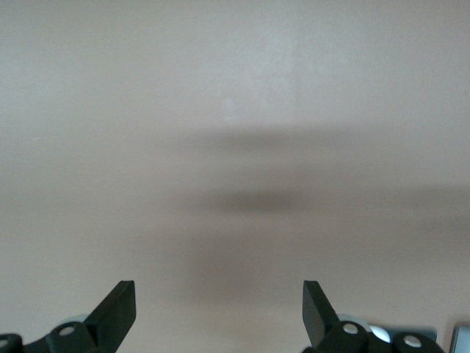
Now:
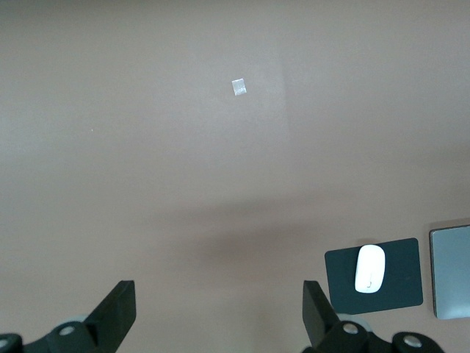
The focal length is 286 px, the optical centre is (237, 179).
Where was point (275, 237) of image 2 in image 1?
[253, 300]
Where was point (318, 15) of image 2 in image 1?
[359, 19]
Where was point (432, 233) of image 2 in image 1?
[457, 331]
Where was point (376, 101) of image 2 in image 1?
[419, 157]
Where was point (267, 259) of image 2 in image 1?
[241, 320]
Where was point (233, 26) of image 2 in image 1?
[230, 23]
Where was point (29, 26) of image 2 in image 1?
out of view
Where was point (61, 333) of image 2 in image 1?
on the gripper
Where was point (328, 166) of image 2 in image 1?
[335, 230]
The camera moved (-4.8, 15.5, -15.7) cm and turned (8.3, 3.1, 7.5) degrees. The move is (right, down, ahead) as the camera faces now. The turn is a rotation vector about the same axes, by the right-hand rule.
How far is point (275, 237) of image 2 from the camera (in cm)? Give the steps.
Match in image 1: (253, 300)
Lens distortion: small
Without the rotation = (253, 300) rotated by (-8.3, -3.1, -7.5) degrees = (258, 349)
Disparity in y = 349 - 237 = 112 px
Pixels from centre = 349 - 179 = 170 px
Depth = (focal length · move down - pixels from centre · move ahead) / disparity = (286 · 15.5 - 170 · (-15.7)) / 112 = (4433 - (-2669)) / 112 = 7102 / 112 = 63.4 cm
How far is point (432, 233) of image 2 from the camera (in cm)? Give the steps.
Match in image 1: (457, 331)
Lens distortion: small
Without the rotation = (457, 331) rotated by (-8.3, -3.1, -7.5) degrees = (471, 349)
Disparity in y = 349 - 233 = 116 px
Pixels from centre = 349 - 179 = 170 px
Depth = (focal length · move down - pixels from centre · move ahead) / disparity = (286 · 15.5 - 170 · (-15.7)) / 116 = (4433 - (-2669)) / 116 = 7102 / 116 = 61.2 cm
